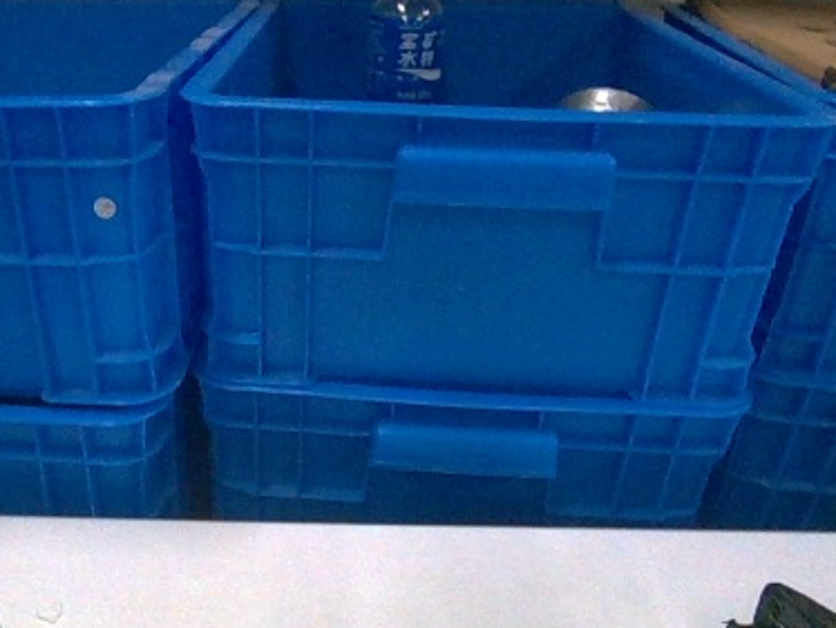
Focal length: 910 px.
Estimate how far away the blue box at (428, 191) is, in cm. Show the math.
Actual span ≈ 28.9 cm
Edge pixels: (207, 183), (790, 206)
Span in the image = √((790 - 207)² + (206 - 183)²) = 583 px
Depth = focal length × actual span / span in the image = 910 × 28.9 / 583 = 45.1 cm
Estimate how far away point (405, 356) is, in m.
0.498
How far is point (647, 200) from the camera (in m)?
0.441
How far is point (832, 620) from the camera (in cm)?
9.0
